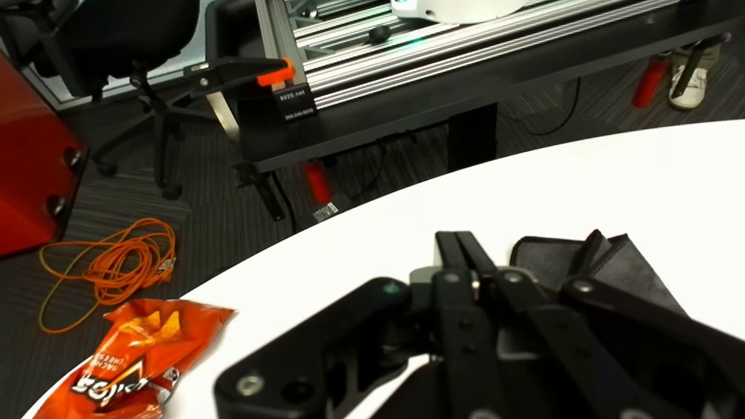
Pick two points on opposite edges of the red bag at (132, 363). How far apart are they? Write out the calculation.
Physical size ≈ 8.1 cm
Edge pixels: (101, 340), (171, 392)
Apparent size = √((171 − 101)² + (392 − 340)²) = 87 px
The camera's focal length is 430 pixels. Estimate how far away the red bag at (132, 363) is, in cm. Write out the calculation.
Depth = focal length × physical size / apparent size = 430 × 8.1 / 87 = 40.0 cm
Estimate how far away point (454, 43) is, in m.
0.447
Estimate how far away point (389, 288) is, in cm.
11.8
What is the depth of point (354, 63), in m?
0.444
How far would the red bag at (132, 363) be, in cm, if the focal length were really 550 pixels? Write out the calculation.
Depth = focal length × physical size / apparent size = 550 × 8.1 / 87 = 51.2 cm
